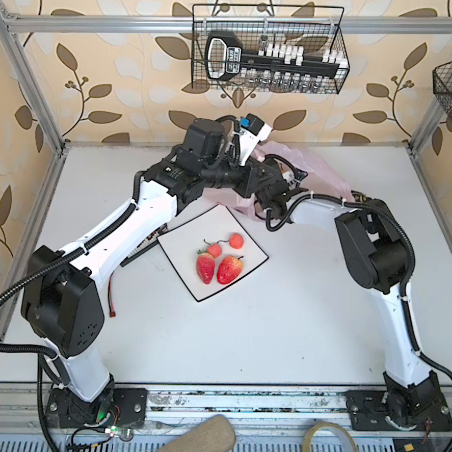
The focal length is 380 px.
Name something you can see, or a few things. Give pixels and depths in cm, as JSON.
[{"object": "black socket set tool", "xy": [226, 57], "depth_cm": 85.9}]
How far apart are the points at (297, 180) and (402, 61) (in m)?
0.451
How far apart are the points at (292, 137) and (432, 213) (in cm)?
46.6
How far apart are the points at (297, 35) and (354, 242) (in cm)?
57.9
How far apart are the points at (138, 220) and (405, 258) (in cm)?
43.2
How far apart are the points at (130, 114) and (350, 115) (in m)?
0.692
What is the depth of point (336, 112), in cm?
116.8
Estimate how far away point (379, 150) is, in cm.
120.9
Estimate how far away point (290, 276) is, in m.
0.936
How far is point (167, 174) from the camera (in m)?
0.600
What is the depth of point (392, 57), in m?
1.028
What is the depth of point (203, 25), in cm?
92.0
